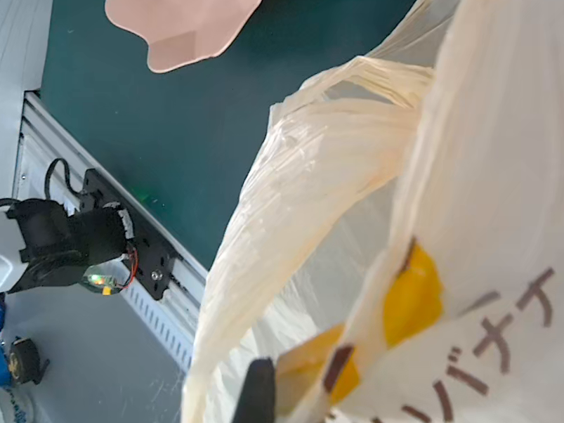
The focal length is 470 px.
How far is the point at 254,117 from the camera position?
1.476ft

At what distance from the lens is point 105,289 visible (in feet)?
2.09

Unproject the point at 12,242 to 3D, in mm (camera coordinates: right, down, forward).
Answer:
(-271, 26, 471)

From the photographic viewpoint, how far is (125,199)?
1.992 ft

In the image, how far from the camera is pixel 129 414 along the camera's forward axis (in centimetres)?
69.7

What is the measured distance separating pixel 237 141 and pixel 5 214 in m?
0.25

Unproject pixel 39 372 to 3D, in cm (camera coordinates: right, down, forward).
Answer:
(-43.9, 26.3, 88.4)

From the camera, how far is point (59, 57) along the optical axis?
0.67 metres

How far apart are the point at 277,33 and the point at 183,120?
15.8 cm

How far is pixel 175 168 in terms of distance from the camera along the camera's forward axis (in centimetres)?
53.7

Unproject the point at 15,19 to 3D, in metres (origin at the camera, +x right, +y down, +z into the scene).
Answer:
(-0.424, -0.284, 0.690)

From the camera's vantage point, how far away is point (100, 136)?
2.067 ft

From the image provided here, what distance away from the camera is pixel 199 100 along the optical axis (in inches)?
19.48

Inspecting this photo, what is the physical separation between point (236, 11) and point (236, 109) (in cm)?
9.8

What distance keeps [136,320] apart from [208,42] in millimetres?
388

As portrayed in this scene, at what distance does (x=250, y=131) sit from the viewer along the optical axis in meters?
0.46
